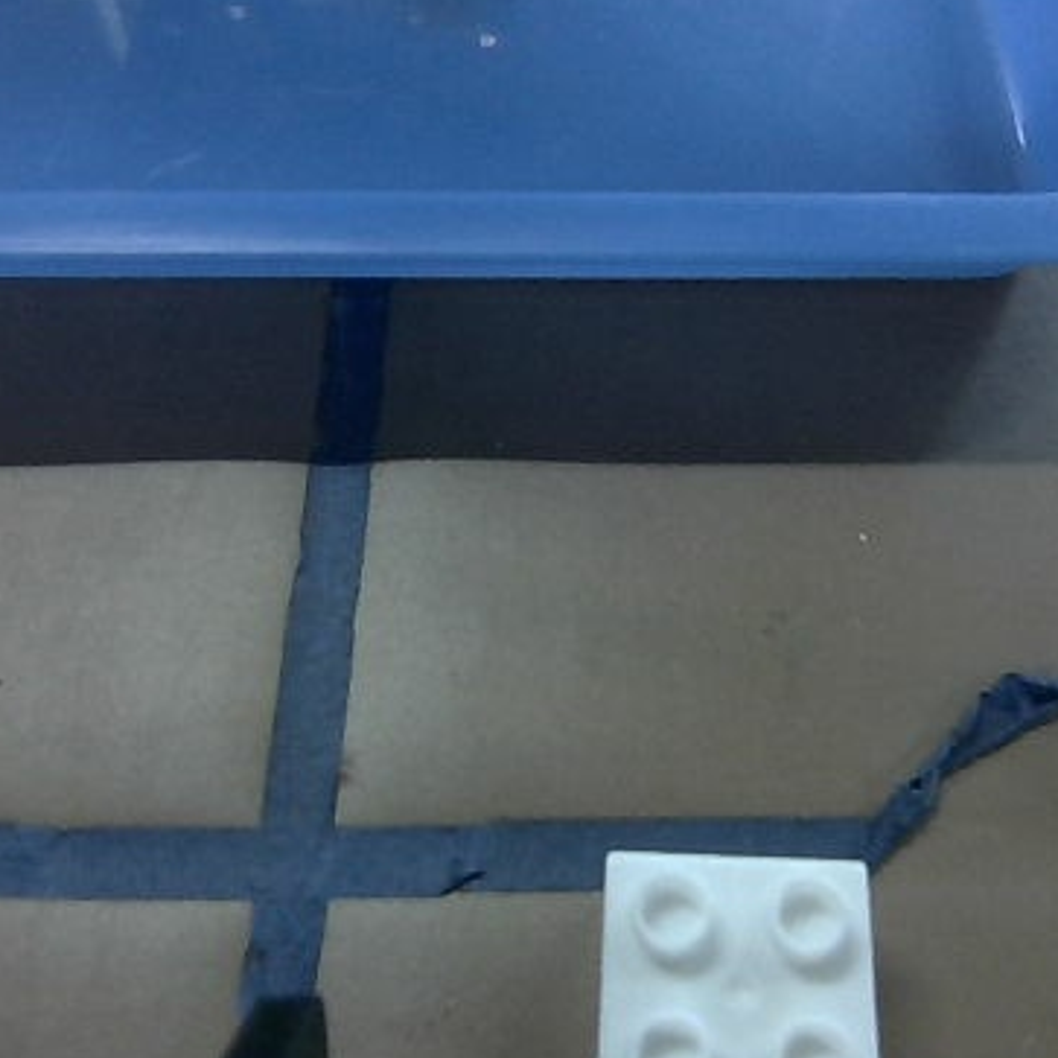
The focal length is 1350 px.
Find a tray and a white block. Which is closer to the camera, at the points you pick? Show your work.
Tray: at (631, 56), depth ~ 26.6 cm
White block: at (738, 1030), depth ~ 15.5 cm
Comparison: 15.5 < 26.6
Closer: white block
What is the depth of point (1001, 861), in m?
0.186
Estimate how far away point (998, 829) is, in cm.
18.8
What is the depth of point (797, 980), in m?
0.158
